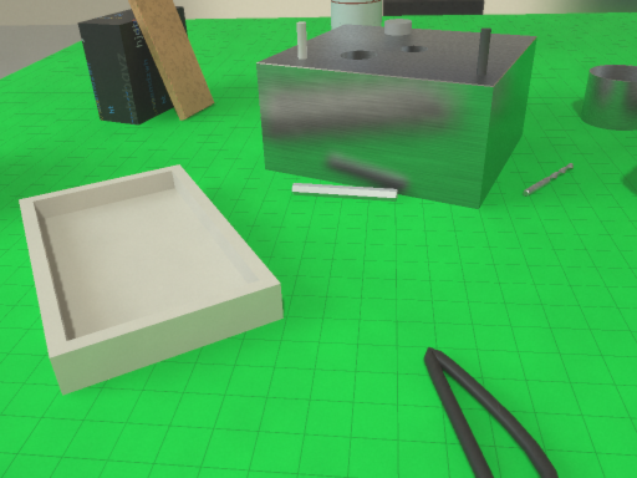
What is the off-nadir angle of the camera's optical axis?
about 60°
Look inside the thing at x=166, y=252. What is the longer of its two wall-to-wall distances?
about 0.133 m
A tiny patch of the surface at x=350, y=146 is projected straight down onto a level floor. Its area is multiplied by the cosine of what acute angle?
about 90°
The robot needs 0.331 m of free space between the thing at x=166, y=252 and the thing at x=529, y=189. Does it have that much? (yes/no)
no
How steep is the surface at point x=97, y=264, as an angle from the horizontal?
about 0°
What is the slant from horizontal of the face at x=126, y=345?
about 90°
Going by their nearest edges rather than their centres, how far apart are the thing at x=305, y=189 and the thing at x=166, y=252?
about 0.055 m
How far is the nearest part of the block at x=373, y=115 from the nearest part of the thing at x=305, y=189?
about 0.004 m
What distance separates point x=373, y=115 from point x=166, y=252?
about 0.139 m
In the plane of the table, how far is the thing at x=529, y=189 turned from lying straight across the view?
about 42°
